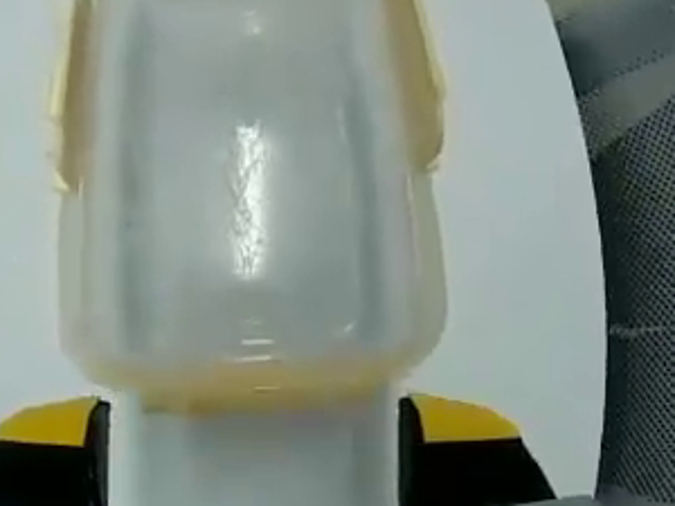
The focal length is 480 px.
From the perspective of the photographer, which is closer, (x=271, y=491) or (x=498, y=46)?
(x=271, y=491)

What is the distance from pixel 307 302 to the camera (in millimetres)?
199

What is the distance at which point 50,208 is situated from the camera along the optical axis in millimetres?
187

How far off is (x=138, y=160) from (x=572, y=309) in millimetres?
219

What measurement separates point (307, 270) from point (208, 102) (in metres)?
0.088

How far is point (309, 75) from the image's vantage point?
211mm

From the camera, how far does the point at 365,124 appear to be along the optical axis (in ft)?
0.694

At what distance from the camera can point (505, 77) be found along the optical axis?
230 millimetres

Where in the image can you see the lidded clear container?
[244,165]

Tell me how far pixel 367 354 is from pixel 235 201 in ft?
0.284

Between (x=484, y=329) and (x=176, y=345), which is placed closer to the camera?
(x=176, y=345)

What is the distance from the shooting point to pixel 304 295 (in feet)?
0.653

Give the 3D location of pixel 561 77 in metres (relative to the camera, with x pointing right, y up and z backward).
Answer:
(0.130, 0.093, -0.237)

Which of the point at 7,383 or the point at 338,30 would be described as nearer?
the point at 7,383

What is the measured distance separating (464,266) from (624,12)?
6.79 inches

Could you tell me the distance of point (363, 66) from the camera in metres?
0.215

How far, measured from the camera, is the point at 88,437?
0.281 feet

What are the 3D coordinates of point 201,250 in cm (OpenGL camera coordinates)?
(-5.7, 0.0, -19.5)
